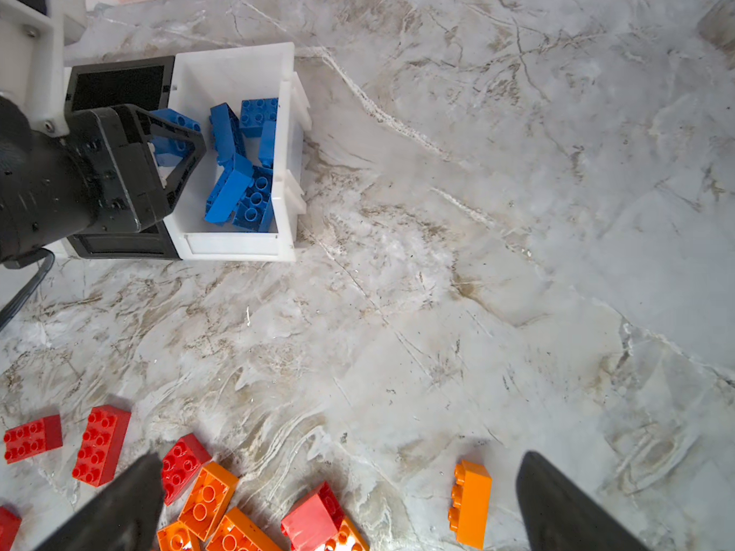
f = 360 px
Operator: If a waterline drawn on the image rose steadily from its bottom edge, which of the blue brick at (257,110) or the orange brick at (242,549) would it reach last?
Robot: The blue brick
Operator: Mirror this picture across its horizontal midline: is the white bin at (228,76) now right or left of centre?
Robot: Left
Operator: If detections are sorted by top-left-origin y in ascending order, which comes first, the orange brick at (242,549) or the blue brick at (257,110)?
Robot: The blue brick
